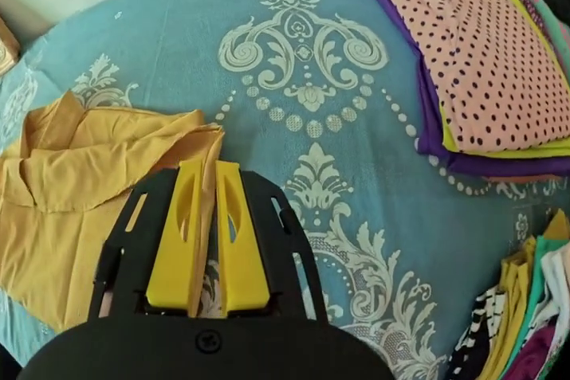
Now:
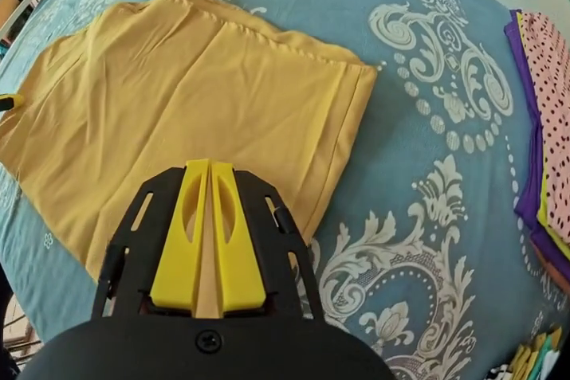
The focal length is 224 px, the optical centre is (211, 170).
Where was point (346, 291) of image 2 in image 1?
hidden
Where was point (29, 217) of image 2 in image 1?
[24, 315]
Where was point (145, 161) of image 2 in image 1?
[85, 243]
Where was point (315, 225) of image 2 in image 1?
[203, 252]
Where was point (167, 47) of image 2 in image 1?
[73, 146]
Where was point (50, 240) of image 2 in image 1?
[45, 327]
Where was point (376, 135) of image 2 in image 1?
[237, 160]
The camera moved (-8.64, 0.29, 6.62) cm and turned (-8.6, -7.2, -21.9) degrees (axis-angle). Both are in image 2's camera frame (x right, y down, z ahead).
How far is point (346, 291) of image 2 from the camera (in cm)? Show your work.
Match in image 1: hidden, so can't triangulate
Depth by eye ≈ 15.1 cm
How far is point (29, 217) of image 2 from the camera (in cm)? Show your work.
Match in image 1: (24, 315)
Lens distortion: too large to triangulate
Depth by eye ≈ 29.8 cm
